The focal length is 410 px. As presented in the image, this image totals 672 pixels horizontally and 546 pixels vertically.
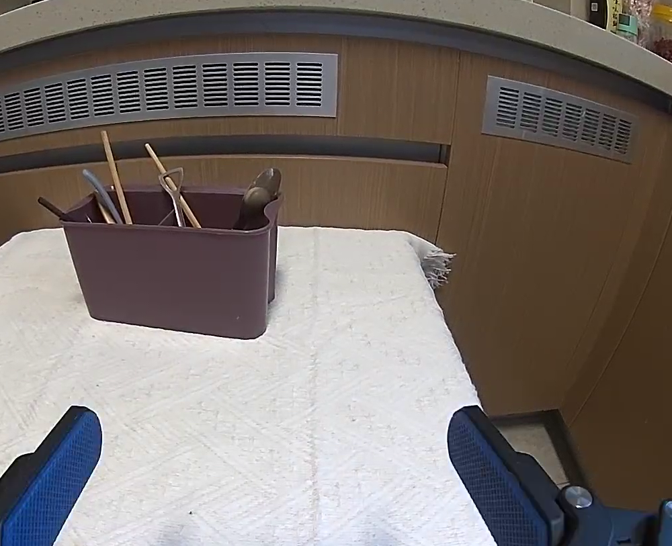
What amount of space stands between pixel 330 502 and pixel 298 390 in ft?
0.32

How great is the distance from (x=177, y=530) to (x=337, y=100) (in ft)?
1.53

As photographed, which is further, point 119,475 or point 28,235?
point 28,235

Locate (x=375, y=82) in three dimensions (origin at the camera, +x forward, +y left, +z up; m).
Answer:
(0.467, -0.055, 0.231)

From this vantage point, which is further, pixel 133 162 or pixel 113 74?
pixel 133 162

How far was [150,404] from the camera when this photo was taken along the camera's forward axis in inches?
10.81

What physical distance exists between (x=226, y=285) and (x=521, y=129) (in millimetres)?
443

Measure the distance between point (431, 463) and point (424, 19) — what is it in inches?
17.87

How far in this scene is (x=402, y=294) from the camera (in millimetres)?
429

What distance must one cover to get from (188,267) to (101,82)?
0.32 meters

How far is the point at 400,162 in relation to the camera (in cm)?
52.5

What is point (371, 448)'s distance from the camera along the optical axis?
0.868ft

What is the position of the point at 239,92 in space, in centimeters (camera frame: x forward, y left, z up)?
(45.8, 11.0, 22.0)

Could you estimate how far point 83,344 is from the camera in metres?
0.32

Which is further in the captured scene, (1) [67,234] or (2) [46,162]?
(2) [46,162]

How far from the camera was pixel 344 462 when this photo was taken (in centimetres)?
25.4

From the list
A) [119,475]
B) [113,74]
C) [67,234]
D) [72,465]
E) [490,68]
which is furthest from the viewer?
[490,68]

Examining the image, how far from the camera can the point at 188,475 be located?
0.754ft

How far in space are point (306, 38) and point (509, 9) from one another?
25.6 centimetres

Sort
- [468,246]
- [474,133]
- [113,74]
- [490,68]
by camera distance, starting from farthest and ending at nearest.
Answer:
[468,246] → [474,133] → [490,68] → [113,74]

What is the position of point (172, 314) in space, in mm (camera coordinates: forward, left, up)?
(338, 141, -36)

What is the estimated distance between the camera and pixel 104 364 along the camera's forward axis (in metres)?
0.30

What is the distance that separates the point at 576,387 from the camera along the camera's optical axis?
0.78 m
